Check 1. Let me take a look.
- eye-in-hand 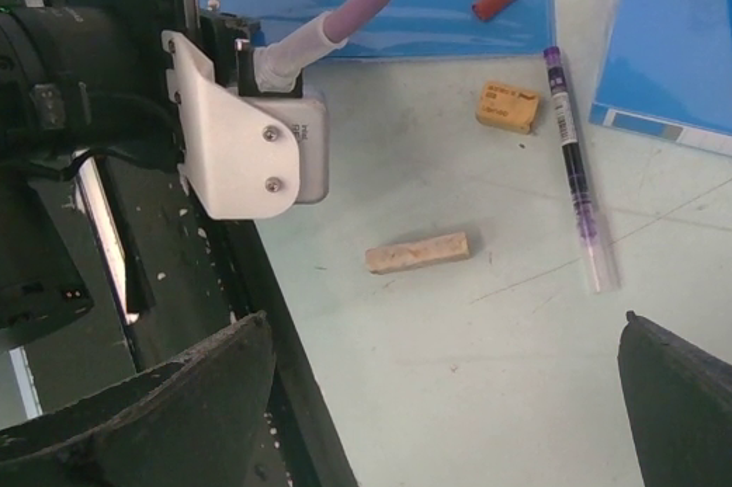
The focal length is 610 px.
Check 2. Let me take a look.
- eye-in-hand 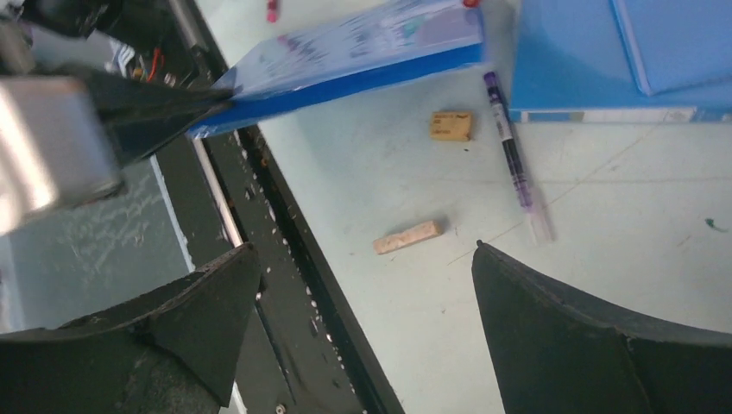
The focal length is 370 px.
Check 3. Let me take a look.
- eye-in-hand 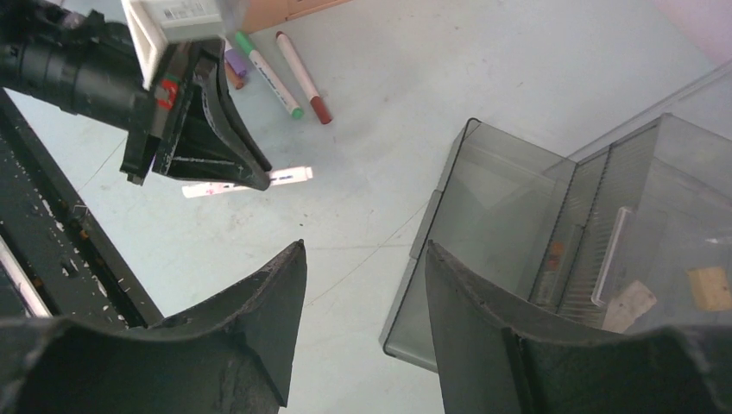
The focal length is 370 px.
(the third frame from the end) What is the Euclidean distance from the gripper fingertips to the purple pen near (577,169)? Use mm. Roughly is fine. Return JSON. {"estimate_mm": 206}
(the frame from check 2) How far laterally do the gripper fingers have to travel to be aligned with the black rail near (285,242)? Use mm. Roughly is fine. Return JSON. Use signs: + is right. {"right_mm": -80}
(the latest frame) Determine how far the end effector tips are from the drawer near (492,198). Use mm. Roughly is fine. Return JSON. {"estimate_mm": 296}
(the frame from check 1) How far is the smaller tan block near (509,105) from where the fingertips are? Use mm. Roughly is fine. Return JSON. {"estimate_mm": 214}
